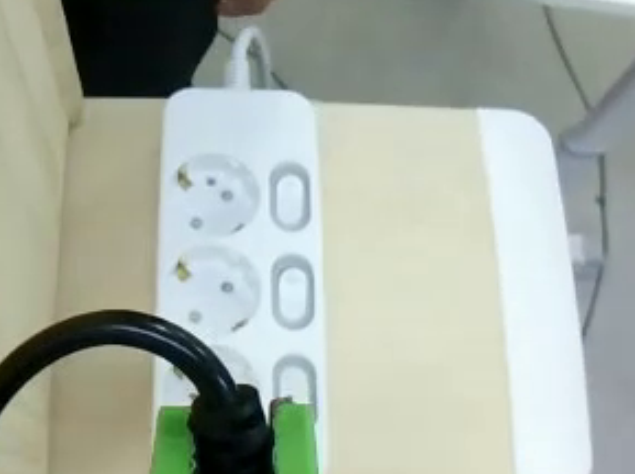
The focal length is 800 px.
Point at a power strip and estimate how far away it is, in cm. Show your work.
Location: (240, 281)
Endpoints: (156, 282), (320, 277)
Size in pixels = sqrt((320 - 156)**2 + (282 - 277)**2) = 164 px
Real size ~ 6.8 cm
Distance = focal length * real size / size in pixels = 800 * 6.8 / 164 = 33.2 cm
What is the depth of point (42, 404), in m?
0.32
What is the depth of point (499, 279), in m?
0.37
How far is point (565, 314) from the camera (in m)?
0.37
